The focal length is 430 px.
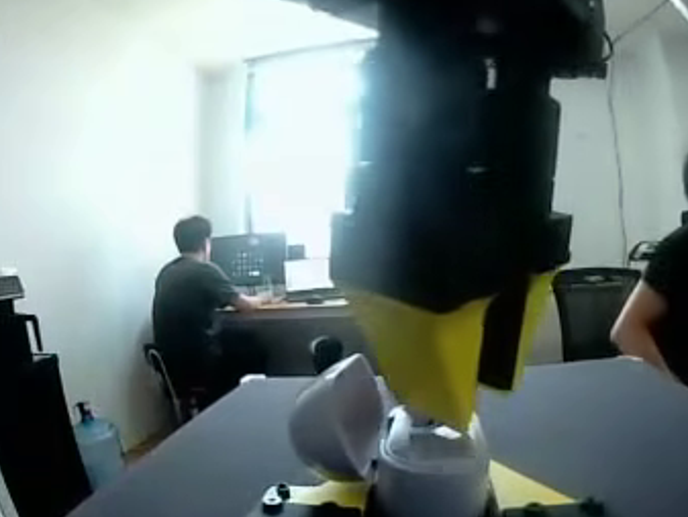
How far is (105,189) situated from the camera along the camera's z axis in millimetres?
2111

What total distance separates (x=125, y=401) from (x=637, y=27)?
13.633 feet

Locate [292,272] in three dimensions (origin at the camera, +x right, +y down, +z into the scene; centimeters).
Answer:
(-30.1, 8.0, 251.8)

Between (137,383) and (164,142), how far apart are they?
1.52 m

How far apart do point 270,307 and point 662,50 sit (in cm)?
314.4

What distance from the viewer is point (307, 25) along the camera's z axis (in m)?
2.62

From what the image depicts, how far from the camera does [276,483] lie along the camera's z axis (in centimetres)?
34.7

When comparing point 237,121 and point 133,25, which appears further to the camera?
point 237,121

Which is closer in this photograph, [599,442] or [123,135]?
[599,442]

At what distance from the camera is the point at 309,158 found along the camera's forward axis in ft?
9.77

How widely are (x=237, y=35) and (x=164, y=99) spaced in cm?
64.4

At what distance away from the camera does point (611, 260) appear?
2397 mm

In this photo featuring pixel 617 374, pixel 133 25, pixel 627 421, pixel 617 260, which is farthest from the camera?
pixel 617 260

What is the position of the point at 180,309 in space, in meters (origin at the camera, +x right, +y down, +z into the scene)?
(-0.790, 0.224, 1.949)

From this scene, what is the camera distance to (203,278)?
200.8 centimetres

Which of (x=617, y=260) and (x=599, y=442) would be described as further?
(x=617, y=260)

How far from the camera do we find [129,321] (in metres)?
2.24

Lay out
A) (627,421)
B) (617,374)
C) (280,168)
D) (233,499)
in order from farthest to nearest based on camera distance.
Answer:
(280,168)
(617,374)
(627,421)
(233,499)

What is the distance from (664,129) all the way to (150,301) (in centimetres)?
356.8

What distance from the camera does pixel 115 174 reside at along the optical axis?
219.0 cm

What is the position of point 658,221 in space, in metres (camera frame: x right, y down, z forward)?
(2.070, -0.302, 2.313)

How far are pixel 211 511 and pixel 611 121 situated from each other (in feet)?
10.02

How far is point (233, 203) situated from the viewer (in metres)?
3.08
